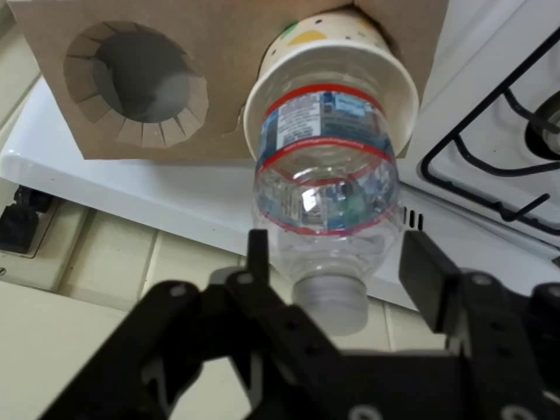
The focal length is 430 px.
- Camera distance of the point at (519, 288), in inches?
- The camera is 19 inches from the point at (519, 288).
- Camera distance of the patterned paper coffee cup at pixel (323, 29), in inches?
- The camera is 8 inches from the patterned paper coffee cup at pixel (323, 29).
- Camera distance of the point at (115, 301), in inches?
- The camera is 13 inches from the point at (115, 301).
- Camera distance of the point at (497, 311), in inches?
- The camera is 4 inches from the point at (497, 311).
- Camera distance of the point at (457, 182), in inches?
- The camera is 18 inches from the point at (457, 182).
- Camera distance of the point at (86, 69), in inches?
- The camera is 9 inches from the point at (86, 69).
